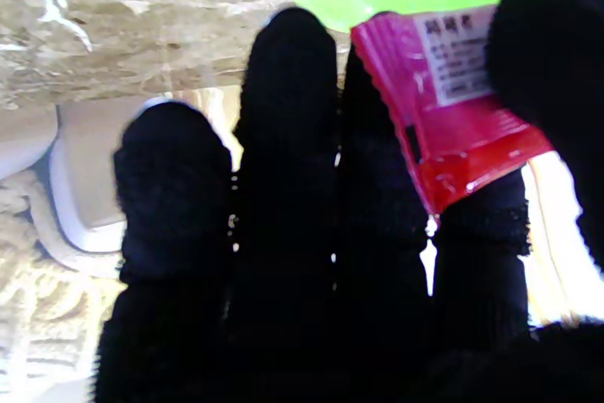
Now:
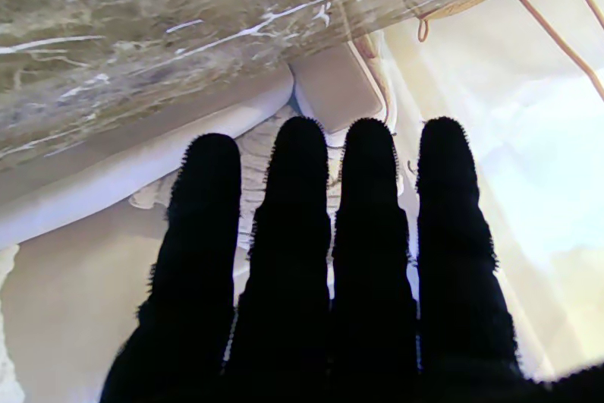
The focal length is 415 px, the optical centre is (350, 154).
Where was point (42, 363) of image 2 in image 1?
out of view
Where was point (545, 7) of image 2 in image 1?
hidden
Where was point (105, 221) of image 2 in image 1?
out of view
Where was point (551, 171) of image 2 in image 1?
hidden
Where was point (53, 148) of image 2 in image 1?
out of view
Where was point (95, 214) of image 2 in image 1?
out of view
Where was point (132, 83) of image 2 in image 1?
out of view
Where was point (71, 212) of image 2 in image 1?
out of view
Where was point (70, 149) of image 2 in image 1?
out of view
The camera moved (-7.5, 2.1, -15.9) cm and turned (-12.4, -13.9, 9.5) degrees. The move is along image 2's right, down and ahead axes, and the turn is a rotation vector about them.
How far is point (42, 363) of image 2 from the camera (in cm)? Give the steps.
Same point in image 1: out of view, so can't triangulate
Depth ≈ 42.0 cm
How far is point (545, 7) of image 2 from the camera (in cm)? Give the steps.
Same point in image 1: hidden, so can't triangulate
Depth ≈ 64.3 cm
